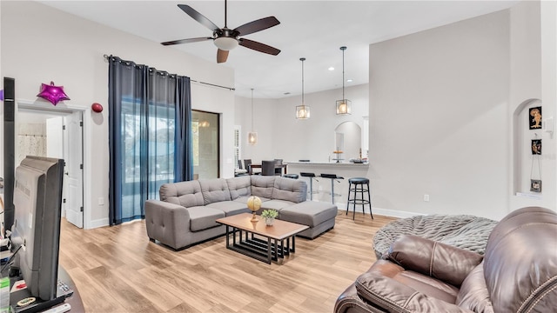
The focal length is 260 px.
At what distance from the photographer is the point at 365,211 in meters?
5.55

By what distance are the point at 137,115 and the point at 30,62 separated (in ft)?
5.12

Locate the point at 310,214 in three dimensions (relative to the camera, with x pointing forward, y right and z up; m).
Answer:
(3.90, 0.48, -0.87)

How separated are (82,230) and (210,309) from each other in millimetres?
3361

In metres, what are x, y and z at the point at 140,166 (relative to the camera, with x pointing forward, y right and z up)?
(4.84, -2.56, -0.19)

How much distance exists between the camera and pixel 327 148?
9000 millimetres

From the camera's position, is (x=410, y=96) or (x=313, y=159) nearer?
(x=410, y=96)

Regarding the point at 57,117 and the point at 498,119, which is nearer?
the point at 498,119

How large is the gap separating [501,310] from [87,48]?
5.67 m

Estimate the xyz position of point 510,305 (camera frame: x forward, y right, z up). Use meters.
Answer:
(0.88, 0.78, -0.50)

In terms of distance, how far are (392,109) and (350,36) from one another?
1.64m

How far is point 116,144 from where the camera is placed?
450 centimetres

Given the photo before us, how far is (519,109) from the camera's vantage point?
3939 millimetres

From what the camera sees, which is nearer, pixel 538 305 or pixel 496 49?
pixel 538 305

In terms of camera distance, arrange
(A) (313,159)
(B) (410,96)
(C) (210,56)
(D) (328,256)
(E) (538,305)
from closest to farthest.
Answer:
(E) (538,305)
(D) (328,256)
(B) (410,96)
(C) (210,56)
(A) (313,159)

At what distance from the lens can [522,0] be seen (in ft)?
12.5

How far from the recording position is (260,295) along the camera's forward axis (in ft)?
7.83

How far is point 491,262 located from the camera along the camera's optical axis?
4.17 feet

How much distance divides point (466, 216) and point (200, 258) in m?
3.02

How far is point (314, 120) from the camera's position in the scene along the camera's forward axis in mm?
9305

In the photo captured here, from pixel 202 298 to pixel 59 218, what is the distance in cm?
188

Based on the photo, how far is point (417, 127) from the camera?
16.1ft

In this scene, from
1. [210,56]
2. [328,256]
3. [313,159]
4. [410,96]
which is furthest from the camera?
[313,159]
